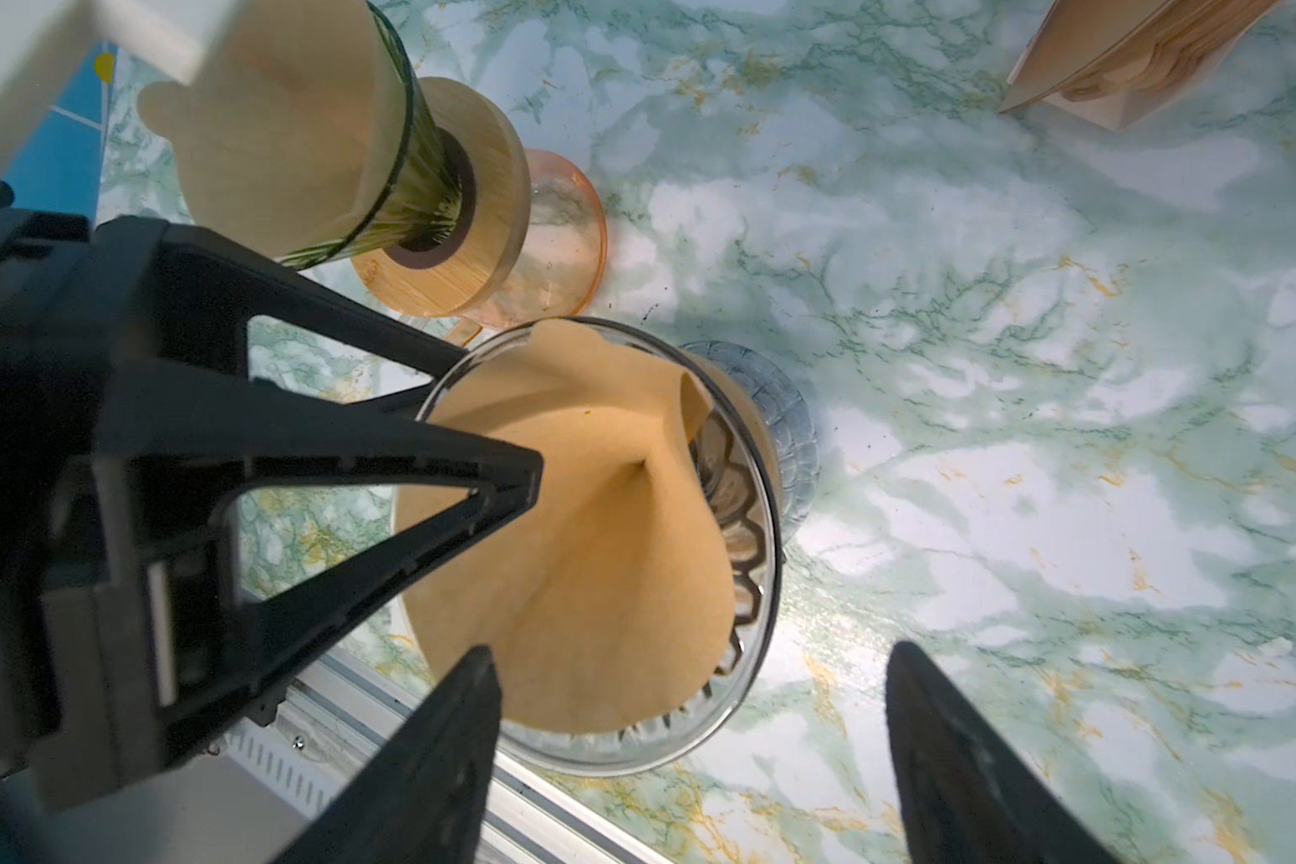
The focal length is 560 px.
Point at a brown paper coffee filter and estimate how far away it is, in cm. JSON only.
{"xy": [591, 634], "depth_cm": 15.5}
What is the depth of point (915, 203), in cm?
27.5
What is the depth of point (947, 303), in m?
0.270
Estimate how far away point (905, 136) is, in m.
0.276
